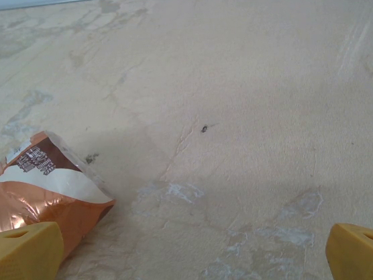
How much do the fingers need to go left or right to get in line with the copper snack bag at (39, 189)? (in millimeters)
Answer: I'd say 68 millimeters left.
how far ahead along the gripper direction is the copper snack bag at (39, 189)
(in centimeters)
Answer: Looks like 2.5 centimeters.
